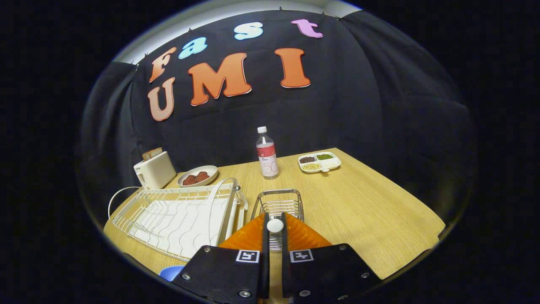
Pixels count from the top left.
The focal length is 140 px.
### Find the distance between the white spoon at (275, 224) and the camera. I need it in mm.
About 109 mm

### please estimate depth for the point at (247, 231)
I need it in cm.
About 10 cm

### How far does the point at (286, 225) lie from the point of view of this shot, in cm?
About 11 cm

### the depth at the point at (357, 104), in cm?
About 59 cm

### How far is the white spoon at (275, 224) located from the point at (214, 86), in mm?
About 735 mm

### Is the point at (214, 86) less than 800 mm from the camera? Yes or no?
Yes

